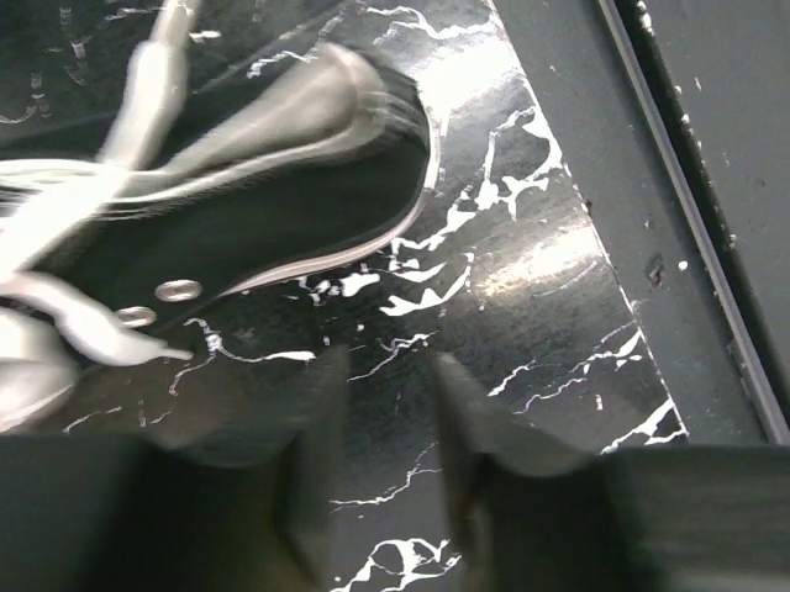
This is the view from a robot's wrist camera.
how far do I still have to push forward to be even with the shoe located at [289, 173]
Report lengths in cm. 1.7 cm from the fingertips.
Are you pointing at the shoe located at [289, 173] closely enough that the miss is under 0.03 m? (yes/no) no
